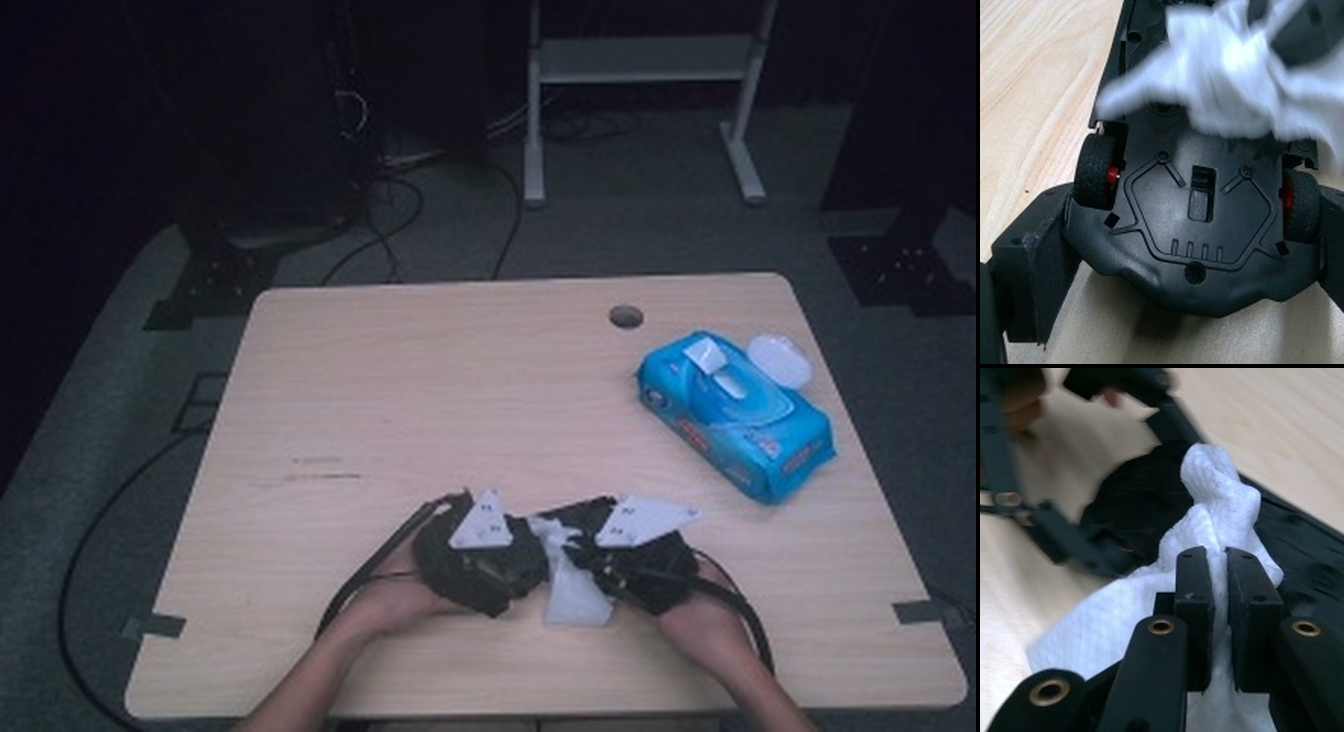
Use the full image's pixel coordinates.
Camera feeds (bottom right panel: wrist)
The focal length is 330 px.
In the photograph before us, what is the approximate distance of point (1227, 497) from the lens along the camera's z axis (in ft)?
0.309

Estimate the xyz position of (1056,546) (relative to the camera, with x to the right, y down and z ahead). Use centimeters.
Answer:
(-4.0, -0.1, 12.9)

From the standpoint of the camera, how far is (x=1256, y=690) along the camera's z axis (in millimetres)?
71

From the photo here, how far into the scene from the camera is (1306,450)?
0.211 m

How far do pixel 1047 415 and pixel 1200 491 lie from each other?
162 mm

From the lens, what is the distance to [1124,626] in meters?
0.089

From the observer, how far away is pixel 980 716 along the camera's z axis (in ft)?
0.391

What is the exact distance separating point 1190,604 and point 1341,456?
19.4 cm

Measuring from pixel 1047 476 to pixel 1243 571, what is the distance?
0.475ft

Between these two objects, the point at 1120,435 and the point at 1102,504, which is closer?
the point at 1102,504

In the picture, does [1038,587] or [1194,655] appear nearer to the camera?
[1194,655]

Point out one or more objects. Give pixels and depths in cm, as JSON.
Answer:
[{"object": "white wipe", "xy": [1209, 511], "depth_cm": 9.7}]

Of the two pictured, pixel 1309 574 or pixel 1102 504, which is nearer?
pixel 1309 574

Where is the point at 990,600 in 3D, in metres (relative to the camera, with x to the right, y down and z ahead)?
(-0.073, 0.022, 0.144)

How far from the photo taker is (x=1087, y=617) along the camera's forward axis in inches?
3.67

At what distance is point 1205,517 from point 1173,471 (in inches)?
2.06

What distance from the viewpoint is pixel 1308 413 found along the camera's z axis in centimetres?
23.6

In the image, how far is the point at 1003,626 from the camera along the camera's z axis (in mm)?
138
